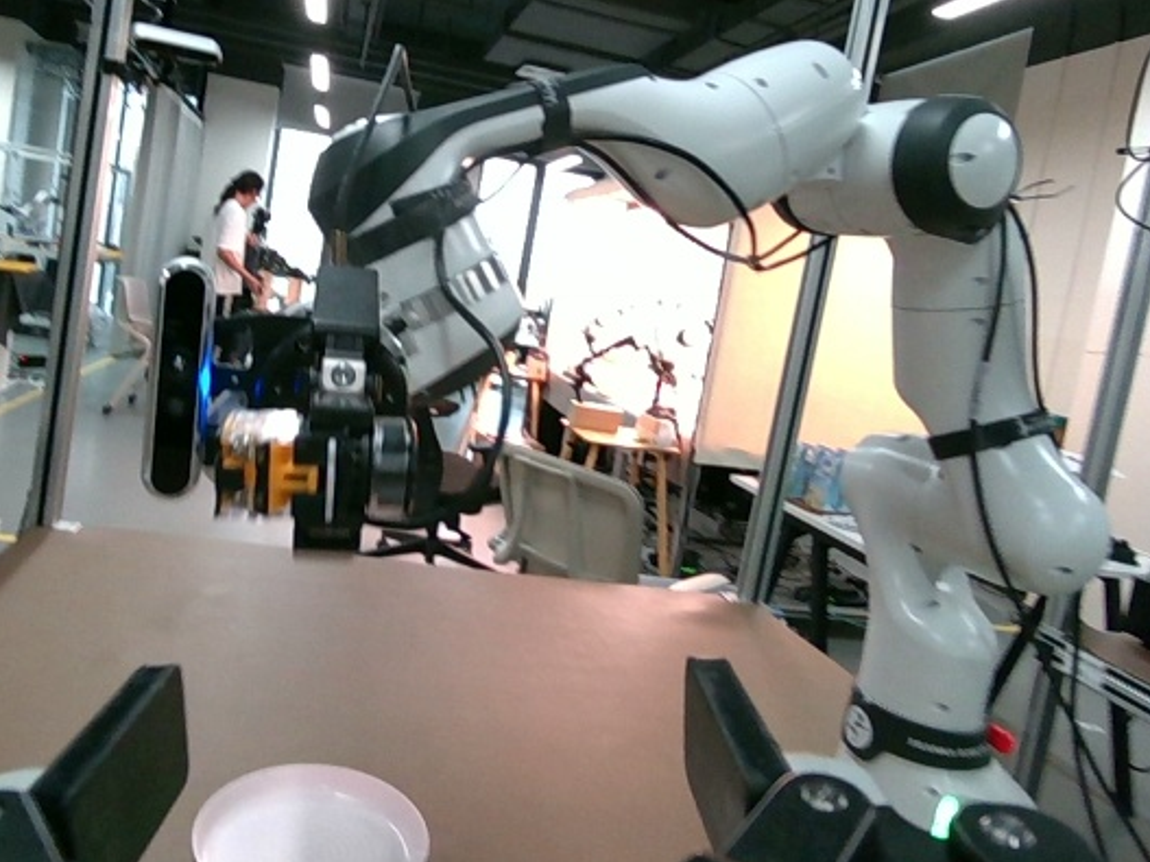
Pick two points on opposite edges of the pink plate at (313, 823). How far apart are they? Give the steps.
Real size ≈ 19.0 cm
Edge pixels: (197, 817), (422, 817)
Size in pixels = 422 - 197 = 225 px
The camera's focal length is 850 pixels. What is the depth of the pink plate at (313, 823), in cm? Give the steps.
Depth = focal length × real size / size in pixels = 850 × 19.0 / 225 = 71.8 cm
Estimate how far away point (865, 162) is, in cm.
63.9
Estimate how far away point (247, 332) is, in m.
0.433
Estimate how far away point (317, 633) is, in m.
1.116
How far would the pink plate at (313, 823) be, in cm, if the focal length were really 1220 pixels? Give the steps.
Depth = focal length × real size / size in pixels = 1220 × 19.0 / 225 = 103.0 cm
